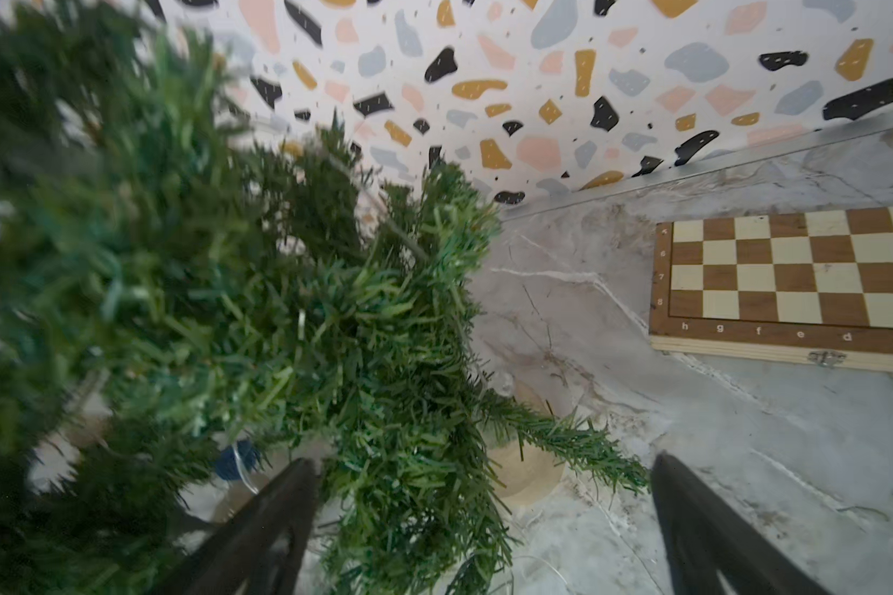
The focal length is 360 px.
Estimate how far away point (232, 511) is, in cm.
32.6
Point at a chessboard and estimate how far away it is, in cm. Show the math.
Position in the image: (877, 289)
Edge pixels: (829, 211), (829, 365)
Span in the image = 365 − 211 = 154 px
Real span ≈ 12.4 cm
Depth = focal length × real span ÷ span in the image = 360 × 12.4 ÷ 154 = 29.0 cm
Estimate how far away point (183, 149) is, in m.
0.09
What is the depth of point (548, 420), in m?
0.24
